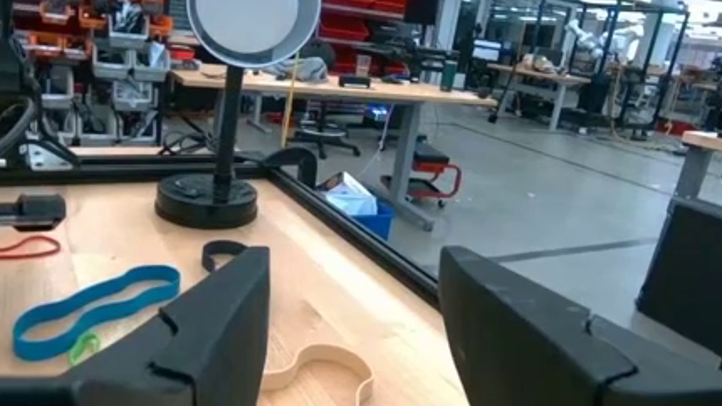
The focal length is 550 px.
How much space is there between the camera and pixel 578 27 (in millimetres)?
5465

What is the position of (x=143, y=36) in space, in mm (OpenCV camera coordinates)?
(-848, -652, 2020)

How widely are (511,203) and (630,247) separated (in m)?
0.73

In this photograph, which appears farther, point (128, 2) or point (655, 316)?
point (655, 316)

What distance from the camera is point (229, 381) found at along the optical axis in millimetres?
73

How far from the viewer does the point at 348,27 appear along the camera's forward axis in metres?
4.61

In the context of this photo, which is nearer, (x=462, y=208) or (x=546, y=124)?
(x=462, y=208)

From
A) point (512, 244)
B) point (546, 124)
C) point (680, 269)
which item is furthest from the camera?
point (546, 124)

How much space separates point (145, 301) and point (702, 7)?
6376 mm

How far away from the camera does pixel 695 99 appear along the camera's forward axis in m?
5.51

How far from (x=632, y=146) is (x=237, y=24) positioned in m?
5.87

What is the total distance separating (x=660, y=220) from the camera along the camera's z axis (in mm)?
3762

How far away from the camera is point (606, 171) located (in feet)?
15.92

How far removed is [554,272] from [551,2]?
3.75 metres

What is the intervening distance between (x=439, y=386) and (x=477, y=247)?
8.087 feet

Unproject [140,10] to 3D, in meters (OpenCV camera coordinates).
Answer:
(-0.849, -0.740, 1.985)

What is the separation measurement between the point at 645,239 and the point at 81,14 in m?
3.20

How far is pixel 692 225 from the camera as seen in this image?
2.30 meters

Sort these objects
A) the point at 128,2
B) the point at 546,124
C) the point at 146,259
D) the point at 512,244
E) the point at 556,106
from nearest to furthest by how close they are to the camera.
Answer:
the point at 146,259 < the point at 128,2 < the point at 512,244 < the point at 556,106 < the point at 546,124

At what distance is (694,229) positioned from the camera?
2.30 m

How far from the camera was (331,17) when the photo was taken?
177.83 inches

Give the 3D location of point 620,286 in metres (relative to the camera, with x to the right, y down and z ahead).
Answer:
(1.173, 0.374, 2.659)
